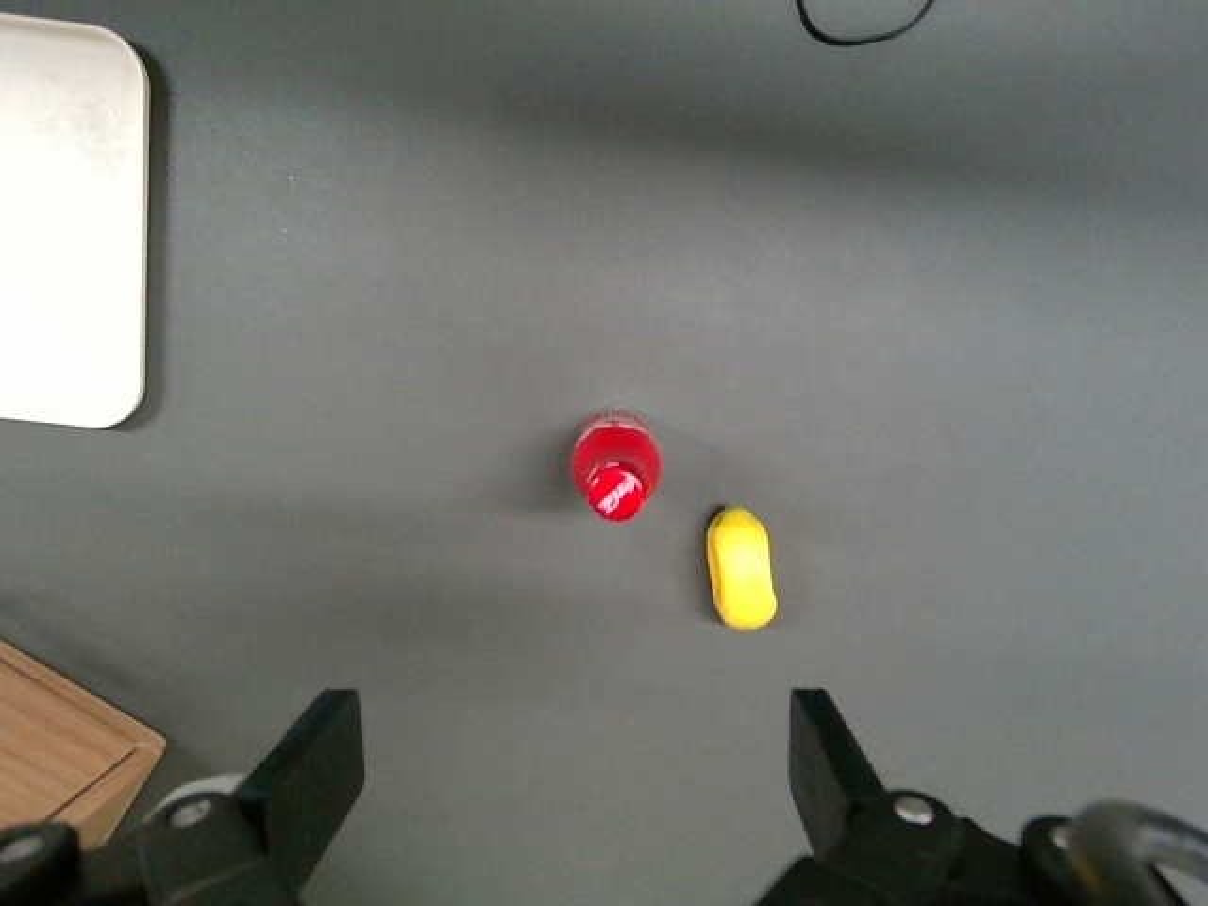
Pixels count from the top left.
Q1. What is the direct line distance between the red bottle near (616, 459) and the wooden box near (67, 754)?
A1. Roughly 44.9 centimeters.

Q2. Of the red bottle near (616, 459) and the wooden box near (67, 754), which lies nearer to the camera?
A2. The red bottle.

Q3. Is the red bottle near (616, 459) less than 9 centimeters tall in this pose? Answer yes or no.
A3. No.

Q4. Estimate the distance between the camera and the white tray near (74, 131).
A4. Roughly 49.1 centimeters.

